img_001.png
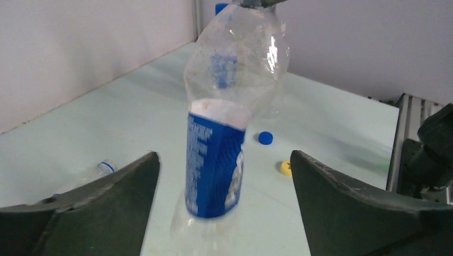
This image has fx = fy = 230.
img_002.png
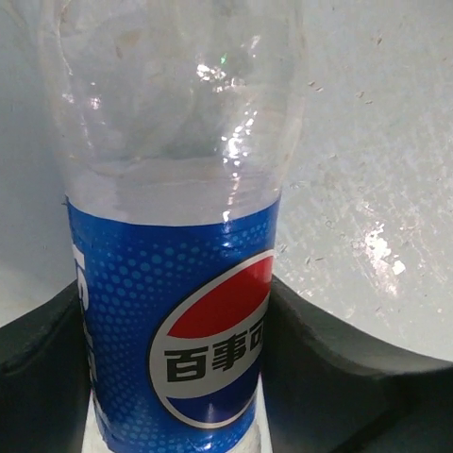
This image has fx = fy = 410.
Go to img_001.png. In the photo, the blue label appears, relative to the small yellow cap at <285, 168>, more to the left.
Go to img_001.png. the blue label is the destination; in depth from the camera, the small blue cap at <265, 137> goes closer
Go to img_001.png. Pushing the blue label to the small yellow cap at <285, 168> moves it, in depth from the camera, farther
